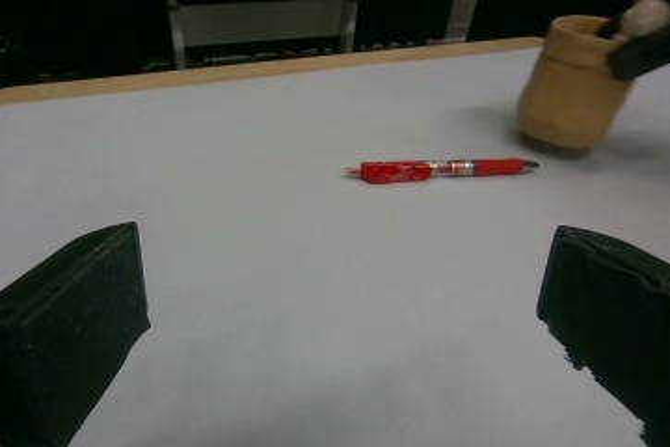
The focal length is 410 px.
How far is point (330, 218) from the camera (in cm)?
25.4
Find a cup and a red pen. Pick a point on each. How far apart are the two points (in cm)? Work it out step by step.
Cup: pixel (574, 97), depth ~ 29.2 cm
Red pen: pixel (412, 170), depth ~ 28.7 cm
Offset across the image ~ 13.1 cm
Depth offset = 29.2 - 28.7 = 0.5 cm
Total distance = sqrt(offset across the image**2 + depth offset**2) = sqrt(13.1**2 + 0.5**2) = 13.1 cm
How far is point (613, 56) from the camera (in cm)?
26.8
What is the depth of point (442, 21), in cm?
257.3
